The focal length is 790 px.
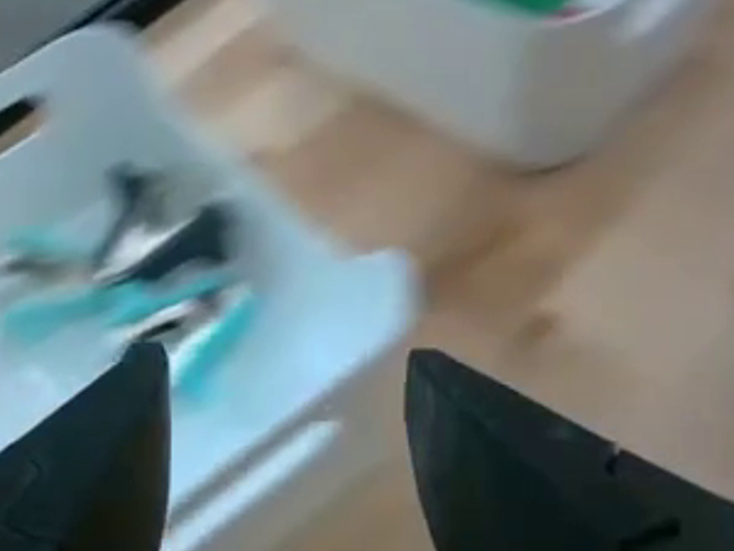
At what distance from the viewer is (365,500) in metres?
0.28

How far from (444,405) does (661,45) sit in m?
0.28

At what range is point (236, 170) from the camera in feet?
0.93

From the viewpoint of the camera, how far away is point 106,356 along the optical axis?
307 mm

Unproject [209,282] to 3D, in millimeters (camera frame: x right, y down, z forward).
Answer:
(-61, 3, 302)

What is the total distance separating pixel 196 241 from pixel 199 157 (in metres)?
0.03

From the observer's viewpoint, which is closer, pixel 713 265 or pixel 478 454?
pixel 478 454

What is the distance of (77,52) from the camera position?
29.8 cm

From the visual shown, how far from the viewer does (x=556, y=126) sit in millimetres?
317

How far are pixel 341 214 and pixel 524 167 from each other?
7.7 cm

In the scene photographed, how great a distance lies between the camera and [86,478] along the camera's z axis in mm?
66

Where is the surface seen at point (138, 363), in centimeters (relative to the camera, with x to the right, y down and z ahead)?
(-2.9, 1.1, 9.8)

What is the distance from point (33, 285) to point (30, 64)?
9.3 centimetres

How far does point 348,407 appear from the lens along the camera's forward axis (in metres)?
0.21

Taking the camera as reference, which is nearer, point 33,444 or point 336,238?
point 33,444

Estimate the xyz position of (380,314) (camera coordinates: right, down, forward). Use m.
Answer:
(0.003, 0.010, 0.215)

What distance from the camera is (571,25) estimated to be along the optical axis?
10.88 inches

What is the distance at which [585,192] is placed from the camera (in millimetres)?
337

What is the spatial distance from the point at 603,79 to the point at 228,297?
0.526 feet

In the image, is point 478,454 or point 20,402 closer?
point 478,454

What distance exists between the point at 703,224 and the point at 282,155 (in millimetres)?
174
